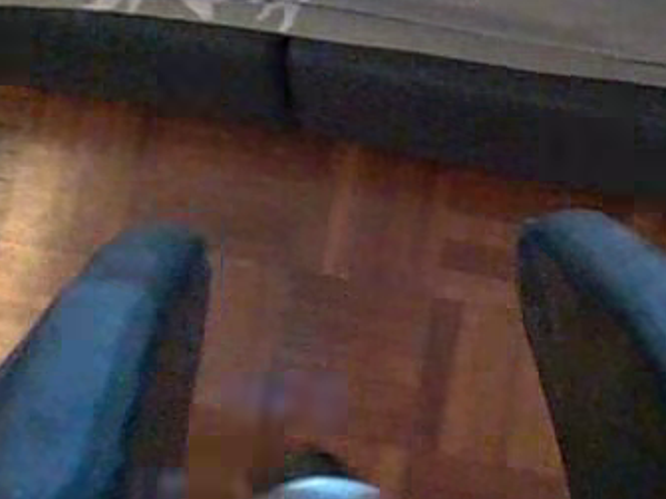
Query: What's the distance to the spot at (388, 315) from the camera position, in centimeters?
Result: 70.5
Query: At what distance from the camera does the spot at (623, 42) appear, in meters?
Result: 0.399
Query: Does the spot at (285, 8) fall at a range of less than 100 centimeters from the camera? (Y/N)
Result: Y
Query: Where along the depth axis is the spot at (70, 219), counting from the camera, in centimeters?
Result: 71.5
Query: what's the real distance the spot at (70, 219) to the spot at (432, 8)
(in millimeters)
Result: 430
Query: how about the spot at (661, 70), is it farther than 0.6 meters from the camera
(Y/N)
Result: N
